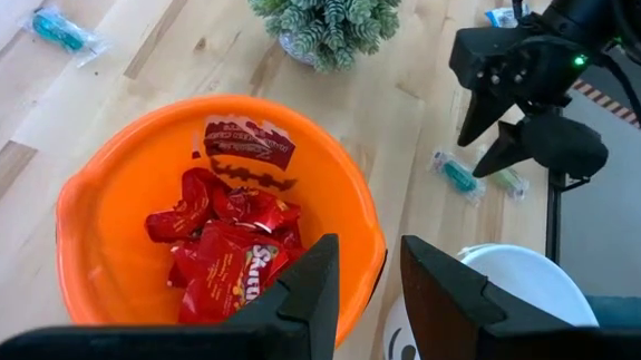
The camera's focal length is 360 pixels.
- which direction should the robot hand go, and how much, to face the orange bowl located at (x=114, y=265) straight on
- left 0.139 m, down 0.057 m
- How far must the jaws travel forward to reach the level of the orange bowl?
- around 0.081 m
